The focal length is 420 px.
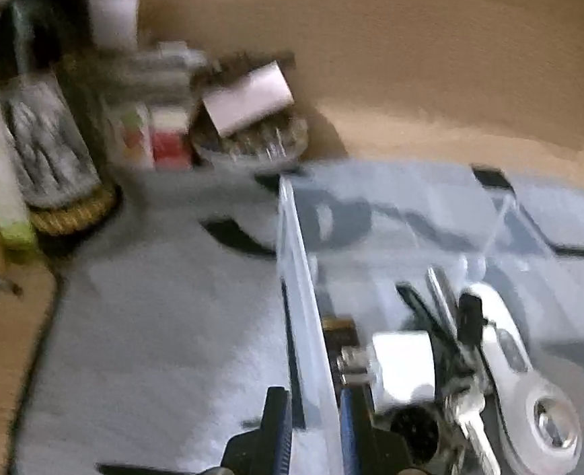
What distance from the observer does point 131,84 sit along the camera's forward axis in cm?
26.5

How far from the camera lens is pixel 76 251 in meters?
0.254

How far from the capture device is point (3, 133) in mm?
218

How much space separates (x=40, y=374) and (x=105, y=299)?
60 millimetres

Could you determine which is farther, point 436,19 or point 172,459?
point 436,19

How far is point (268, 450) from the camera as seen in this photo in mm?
80

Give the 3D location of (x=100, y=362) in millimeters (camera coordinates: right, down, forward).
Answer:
(-105, 64, 200)

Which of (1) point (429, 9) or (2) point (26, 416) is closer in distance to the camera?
(2) point (26, 416)

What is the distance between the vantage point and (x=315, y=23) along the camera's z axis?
1.103ft

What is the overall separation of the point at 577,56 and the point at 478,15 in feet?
0.389

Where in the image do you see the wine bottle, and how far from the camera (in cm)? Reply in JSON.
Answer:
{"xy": [40, 63], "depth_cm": 21.7}

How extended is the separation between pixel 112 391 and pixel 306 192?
0.476ft

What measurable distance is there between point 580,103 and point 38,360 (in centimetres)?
52.5

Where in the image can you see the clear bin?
(313, 292)

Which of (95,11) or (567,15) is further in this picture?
(567,15)

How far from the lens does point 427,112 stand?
41.4cm

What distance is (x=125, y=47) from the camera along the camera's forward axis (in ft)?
0.838

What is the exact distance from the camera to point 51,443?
16.4cm

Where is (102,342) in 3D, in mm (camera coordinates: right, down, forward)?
(-106, 55, 208)
